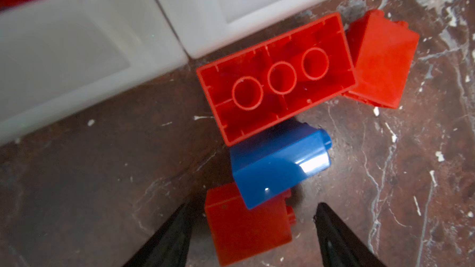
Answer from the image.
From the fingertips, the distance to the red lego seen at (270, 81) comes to 7 cm.
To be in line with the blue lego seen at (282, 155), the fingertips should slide 1 cm to the right.
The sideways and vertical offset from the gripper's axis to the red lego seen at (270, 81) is 1 cm to the right and 6 cm up.
